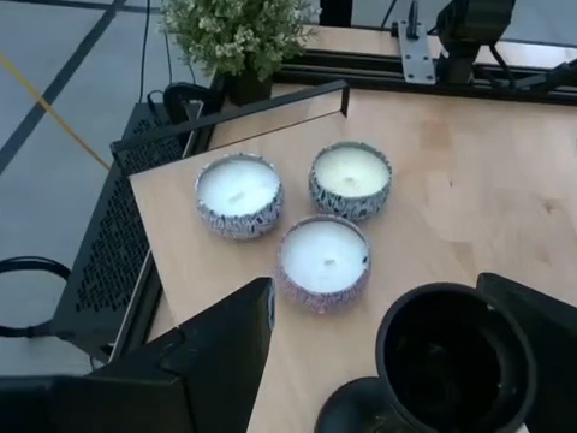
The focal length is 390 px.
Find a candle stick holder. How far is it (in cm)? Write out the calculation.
Position in the image: (238, 185)
Opposite edges: (197, 196), (283, 196)
Apparent size = 283 - 197 = 86 px
Real size ≈ 5.9 cm
Distance from the camera = focal length · real size / apparent size = 390 · 5.9 / 86 = 26.8 cm
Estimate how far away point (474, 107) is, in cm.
62.3
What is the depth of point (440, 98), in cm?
63.0
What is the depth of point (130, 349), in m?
0.366
